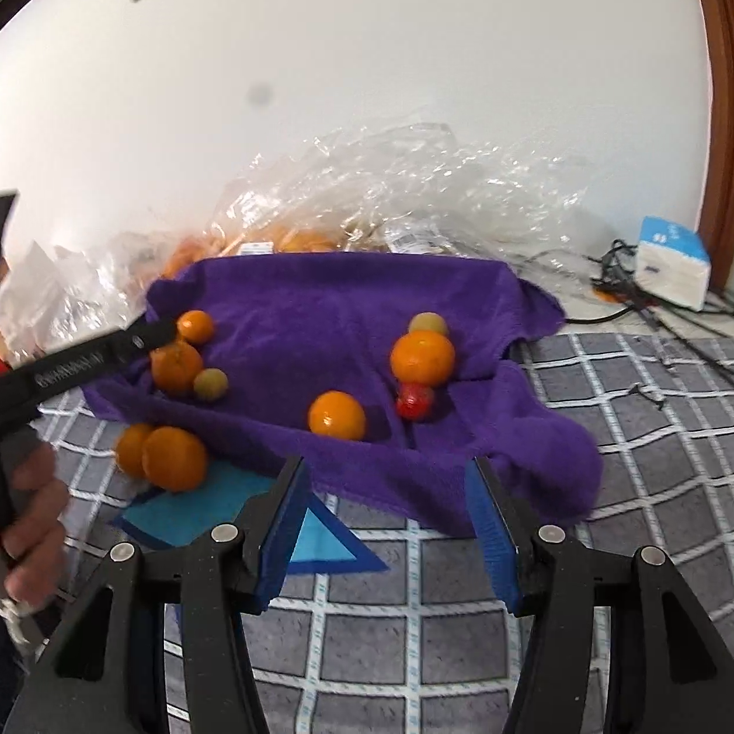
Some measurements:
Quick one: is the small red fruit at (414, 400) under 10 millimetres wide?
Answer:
no
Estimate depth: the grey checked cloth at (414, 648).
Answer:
Estimated at 118 millimetres.
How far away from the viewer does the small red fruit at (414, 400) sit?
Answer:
Somewhere near 198 millimetres.
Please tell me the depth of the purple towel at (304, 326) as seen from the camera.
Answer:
The purple towel at (304, 326) sits about 291 millimetres away.
